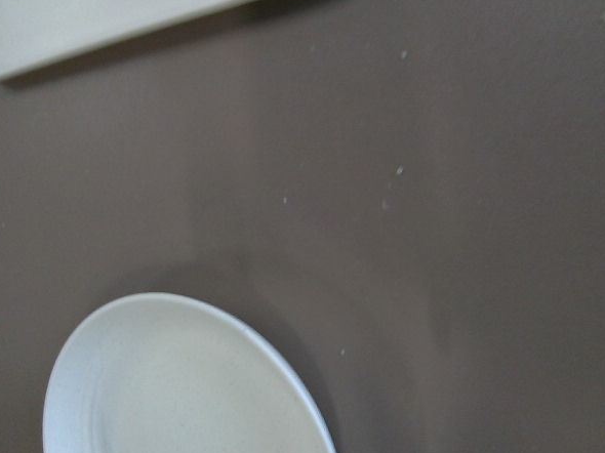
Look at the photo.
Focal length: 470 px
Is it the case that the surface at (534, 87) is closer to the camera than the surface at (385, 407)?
Yes

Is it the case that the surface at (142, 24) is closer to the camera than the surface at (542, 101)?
No

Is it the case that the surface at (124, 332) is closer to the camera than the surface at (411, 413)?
No

